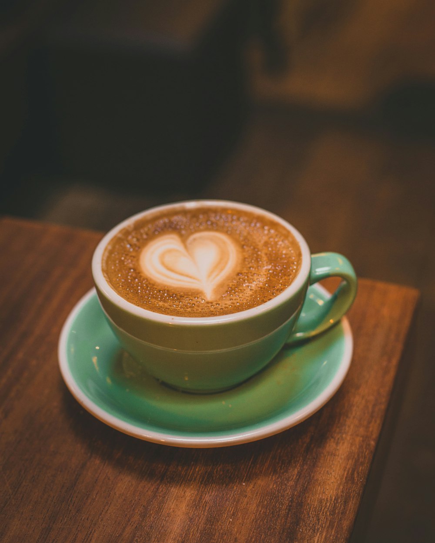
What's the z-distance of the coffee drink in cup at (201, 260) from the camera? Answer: 421 mm
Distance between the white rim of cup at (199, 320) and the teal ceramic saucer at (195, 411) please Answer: 56 mm
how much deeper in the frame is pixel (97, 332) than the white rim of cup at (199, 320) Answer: 69 mm
